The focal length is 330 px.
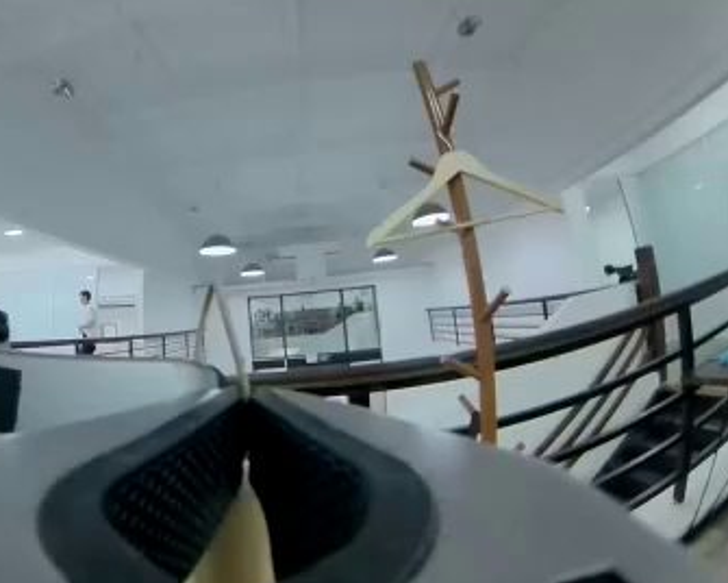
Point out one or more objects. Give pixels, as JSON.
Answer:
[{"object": "pale hanger", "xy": [461, 190]}]

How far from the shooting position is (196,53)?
2137 millimetres

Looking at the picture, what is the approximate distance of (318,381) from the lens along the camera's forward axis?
3.083 ft

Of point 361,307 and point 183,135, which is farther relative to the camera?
point 361,307

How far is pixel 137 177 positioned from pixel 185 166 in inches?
27.02

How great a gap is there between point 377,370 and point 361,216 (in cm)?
555.2

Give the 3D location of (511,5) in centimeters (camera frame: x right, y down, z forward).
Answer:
(160.5, -249.4, 243.4)

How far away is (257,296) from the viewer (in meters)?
6.196

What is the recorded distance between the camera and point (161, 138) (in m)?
3.023

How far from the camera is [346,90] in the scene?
3228 mm

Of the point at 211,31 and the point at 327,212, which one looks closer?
the point at 211,31

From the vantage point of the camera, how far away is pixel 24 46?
3.946 feet

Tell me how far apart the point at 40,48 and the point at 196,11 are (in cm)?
143.9

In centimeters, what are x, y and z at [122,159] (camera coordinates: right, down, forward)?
(-291.2, -157.5, 305.4)

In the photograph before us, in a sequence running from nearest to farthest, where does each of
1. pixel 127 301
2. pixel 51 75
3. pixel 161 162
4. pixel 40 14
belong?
1. pixel 40 14
2. pixel 51 75
3. pixel 161 162
4. pixel 127 301

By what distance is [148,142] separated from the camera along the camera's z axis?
3021mm

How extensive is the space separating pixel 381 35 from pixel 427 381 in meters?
3.047

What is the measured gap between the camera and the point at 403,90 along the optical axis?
3.449 metres
